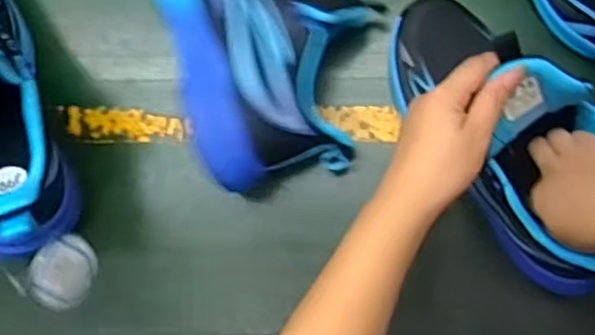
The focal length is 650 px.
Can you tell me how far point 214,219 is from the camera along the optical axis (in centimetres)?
57.4

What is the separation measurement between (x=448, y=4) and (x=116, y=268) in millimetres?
351

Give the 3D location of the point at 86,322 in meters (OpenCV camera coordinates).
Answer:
(-0.170, 0.125, 0.576)

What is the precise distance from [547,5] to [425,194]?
0.249 m

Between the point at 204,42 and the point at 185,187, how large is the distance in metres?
0.140

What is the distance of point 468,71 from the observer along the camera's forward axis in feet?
1.315

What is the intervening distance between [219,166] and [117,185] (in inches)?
5.24

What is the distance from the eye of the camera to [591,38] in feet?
1.662

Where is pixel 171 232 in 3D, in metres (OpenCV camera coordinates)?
(-0.104, 0.053, 0.576)

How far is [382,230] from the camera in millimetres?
371

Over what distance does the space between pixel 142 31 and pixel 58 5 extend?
0.084 metres

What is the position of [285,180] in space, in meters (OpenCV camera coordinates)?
(-0.009, 0.010, 0.570)

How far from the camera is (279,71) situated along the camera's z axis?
0.493 meters

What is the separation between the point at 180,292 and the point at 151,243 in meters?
0.048

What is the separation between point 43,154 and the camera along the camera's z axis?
19.70 inches

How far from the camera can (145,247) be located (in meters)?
0.577

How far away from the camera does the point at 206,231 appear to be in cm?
57.5

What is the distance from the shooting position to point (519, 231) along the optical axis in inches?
17.88
